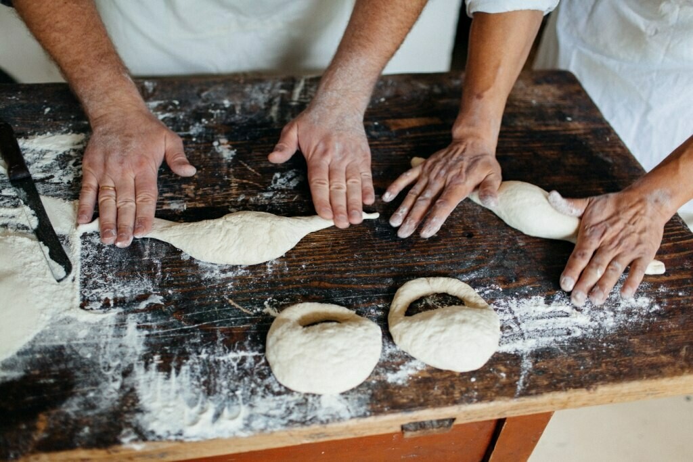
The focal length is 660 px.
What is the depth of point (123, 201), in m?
0.868
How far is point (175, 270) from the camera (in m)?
0.823
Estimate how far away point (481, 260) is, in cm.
85.6
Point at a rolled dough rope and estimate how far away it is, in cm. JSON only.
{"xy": [235, 236], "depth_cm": 83.2}
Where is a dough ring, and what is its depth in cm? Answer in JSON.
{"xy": [322, 348], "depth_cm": 74.3}
